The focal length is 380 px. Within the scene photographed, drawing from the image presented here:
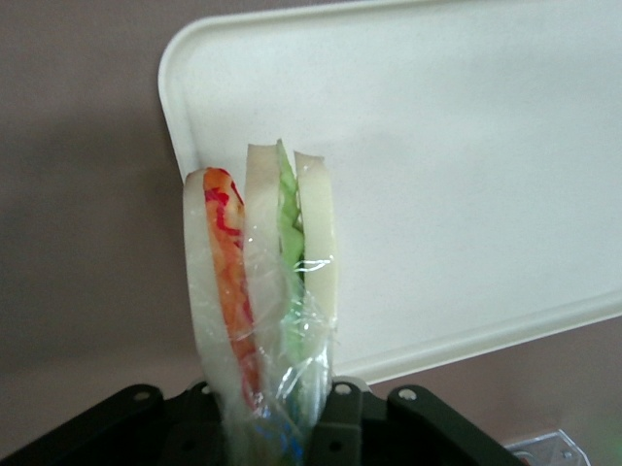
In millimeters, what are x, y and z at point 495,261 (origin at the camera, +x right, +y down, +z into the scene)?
(144, 19, 299)

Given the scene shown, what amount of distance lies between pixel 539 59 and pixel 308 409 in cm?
26.0

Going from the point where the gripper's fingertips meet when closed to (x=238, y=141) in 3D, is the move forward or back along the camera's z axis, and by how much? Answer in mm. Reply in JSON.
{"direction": "forward", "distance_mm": 54}

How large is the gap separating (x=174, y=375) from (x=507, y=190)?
0.912 ft

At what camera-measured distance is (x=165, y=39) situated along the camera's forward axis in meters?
0.19

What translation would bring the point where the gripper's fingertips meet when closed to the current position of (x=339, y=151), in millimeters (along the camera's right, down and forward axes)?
(28, -106, 73)

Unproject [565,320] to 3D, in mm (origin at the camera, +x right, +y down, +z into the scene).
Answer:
(231, 76, 343)

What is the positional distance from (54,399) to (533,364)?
0.40 meters

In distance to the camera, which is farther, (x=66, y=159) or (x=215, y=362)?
(x=66, y=159)

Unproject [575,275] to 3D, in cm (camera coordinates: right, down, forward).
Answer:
(22.7, 3.2, 32.5)

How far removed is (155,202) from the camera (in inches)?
8.81

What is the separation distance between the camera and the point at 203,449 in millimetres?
86

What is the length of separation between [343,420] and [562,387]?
391 mm

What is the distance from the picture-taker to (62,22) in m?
0.18

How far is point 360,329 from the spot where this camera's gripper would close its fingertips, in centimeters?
13.9

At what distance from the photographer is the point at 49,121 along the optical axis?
0.643 feet

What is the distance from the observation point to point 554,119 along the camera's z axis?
26.1 centimetres

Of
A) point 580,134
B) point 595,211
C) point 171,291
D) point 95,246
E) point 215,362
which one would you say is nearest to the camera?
point 215,362

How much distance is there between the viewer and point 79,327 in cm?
24.3

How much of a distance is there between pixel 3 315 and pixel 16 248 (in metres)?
0.05

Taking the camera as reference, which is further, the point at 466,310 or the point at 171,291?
the point at 466,310

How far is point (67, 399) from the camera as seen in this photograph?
261 mm

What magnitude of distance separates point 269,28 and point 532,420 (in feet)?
1.45

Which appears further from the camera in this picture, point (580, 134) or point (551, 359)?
point (551, 359)

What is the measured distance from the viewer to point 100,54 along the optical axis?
190mm

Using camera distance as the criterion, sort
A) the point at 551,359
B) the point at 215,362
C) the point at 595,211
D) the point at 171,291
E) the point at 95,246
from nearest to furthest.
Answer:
the point at 215,362, the point at 95,246, the point at 171,291, the point at 595,211, the point at 551,359

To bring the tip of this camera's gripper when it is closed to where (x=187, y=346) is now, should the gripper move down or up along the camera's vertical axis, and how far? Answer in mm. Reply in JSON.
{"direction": "down", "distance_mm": 24}
